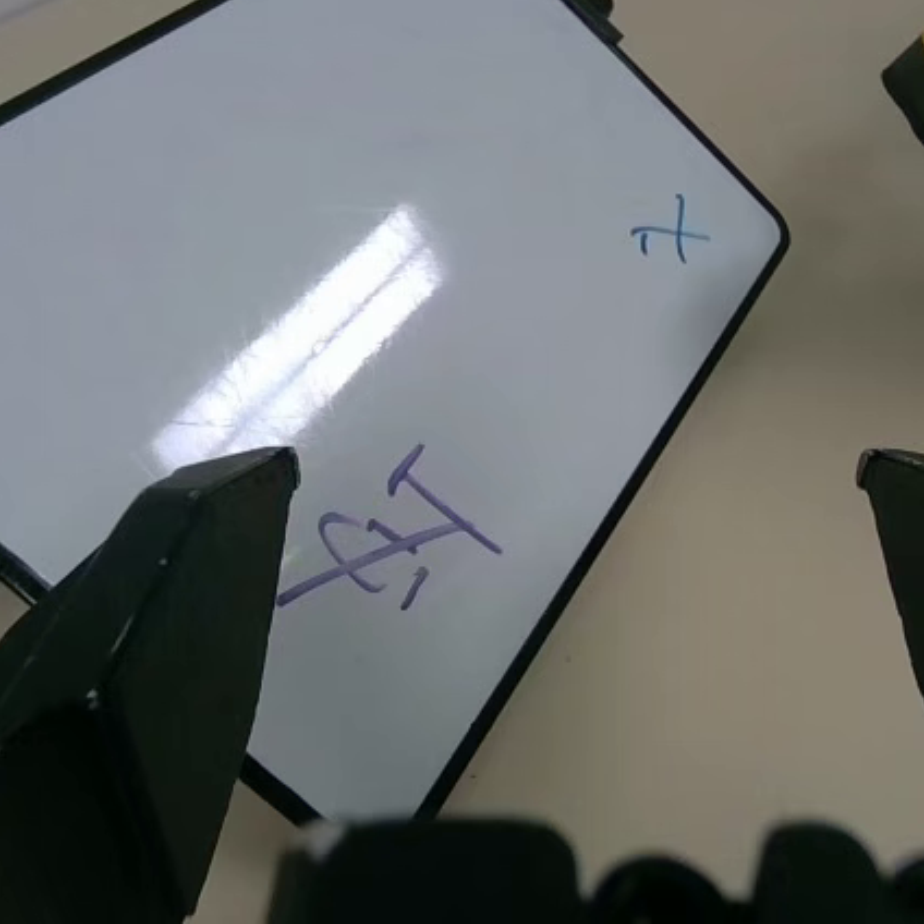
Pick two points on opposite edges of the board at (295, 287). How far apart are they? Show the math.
Real span: about 20.6 cm
Opposite edges: (49, 83), (601, 541)
Apparent span = sqrt((601 - 49)^2 + (541 - 83)^2) = 717 px
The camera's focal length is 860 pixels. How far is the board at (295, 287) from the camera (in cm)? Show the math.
Depth = focal length * real span / apparent span = 860 * 20.6 / 717 = 24.7 cm
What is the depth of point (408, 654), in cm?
22.5
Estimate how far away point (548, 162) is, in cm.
31.7
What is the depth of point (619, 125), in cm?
34.7
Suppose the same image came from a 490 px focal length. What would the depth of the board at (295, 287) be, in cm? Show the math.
Depth = focal length * real span / apparent span = 490 * 20.6 / 717 = 14.1 cm
